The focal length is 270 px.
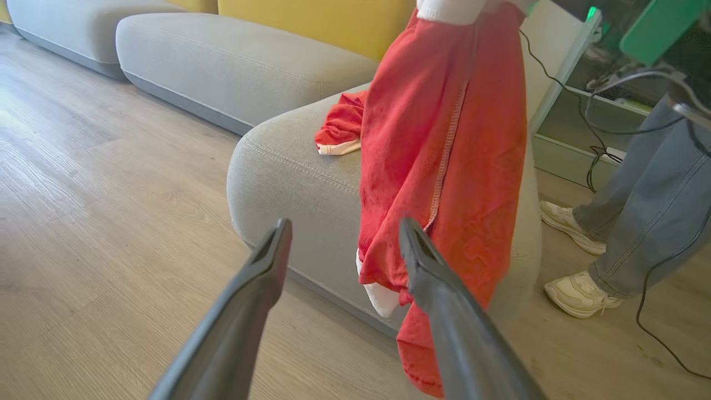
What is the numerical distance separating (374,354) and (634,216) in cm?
68.8

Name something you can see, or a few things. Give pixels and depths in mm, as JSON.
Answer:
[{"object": "hanging garment", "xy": [444, 167], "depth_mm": 209}, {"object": "seat", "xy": [289, 167], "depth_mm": 452}]

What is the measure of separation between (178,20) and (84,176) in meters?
0.78

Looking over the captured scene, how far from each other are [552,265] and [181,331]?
3.406 ft

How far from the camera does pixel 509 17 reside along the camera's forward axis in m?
0.18

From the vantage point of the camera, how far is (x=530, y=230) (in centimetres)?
42.5

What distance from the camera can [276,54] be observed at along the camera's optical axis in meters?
0.93

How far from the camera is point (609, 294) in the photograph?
688mm

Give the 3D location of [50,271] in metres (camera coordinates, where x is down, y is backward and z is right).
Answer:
(0.174, -0.561, -0.657)

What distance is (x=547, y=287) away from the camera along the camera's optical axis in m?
0.74

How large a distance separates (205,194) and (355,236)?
61.8 cm

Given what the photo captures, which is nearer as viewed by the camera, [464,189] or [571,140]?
[464,189]

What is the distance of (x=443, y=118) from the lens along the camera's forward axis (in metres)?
0.20

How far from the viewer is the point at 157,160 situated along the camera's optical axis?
92.4 cm

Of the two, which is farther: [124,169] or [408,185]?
[124,169]

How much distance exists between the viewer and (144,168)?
87.9cm

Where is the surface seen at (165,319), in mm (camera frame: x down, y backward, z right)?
(256, -533, -374)

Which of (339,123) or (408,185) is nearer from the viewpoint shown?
(408,185)
